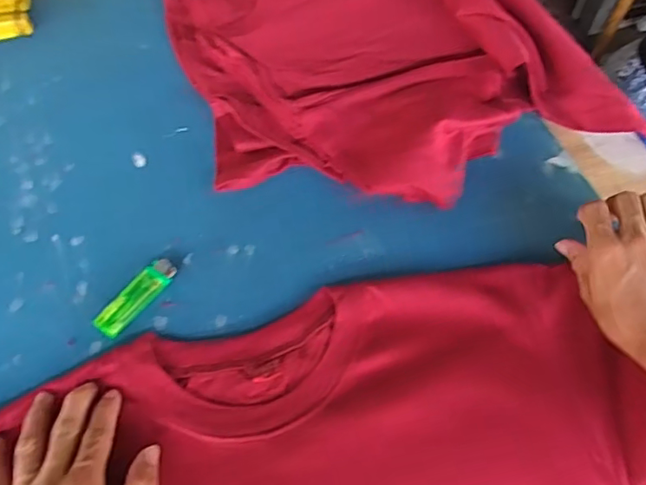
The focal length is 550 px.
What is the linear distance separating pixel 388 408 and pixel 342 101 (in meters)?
0.31

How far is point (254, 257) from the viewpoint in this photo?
1.667ft

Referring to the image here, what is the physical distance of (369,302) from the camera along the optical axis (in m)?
0.47

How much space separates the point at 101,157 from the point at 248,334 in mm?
250

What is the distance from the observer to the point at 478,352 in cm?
44.5

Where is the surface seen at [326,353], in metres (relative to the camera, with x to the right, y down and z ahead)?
(0.004, 0.092, 0.451)

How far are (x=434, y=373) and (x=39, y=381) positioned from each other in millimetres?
318

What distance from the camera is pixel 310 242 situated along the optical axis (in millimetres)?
518

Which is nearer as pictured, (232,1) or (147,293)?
(147,293)

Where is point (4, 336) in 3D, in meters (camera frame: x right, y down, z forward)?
(-0.264, 0.079, 0.472)

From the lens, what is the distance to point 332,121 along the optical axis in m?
0.55

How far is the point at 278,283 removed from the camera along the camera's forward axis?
1.640 feet

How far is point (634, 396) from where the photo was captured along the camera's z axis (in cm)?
41.7

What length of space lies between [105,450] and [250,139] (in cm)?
30.7

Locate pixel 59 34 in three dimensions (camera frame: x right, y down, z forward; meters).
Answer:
(-0.303, -0.240, 0.659)

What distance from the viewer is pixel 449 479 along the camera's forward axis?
1.303 ft

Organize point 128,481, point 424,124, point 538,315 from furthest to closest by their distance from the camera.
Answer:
point 424,124
point 538,315
point 128,481

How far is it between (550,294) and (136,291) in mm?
364

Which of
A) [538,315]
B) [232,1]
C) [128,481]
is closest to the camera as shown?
[128,481]

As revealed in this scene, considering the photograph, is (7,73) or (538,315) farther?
(7,73)

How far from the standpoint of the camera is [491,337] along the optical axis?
45.3 centimetres

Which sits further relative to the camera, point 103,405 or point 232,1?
point 232,1

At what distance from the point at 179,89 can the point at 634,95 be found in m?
1.05
